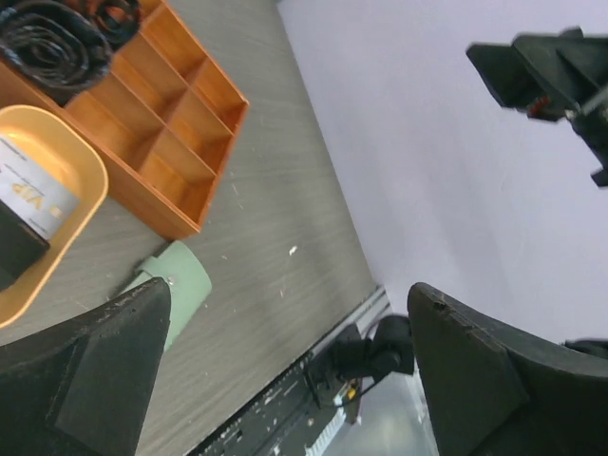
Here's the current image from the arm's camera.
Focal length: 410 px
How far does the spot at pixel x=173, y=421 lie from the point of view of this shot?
About 406 mm
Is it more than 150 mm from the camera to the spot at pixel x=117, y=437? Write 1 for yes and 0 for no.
0
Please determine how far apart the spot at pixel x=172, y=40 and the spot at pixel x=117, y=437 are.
About 552 mm
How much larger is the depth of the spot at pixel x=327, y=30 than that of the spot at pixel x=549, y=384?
About 837 mm
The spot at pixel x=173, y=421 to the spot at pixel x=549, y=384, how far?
About 417 mm
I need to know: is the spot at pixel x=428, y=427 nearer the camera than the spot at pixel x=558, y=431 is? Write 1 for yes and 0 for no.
0
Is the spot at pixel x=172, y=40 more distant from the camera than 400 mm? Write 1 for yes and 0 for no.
1
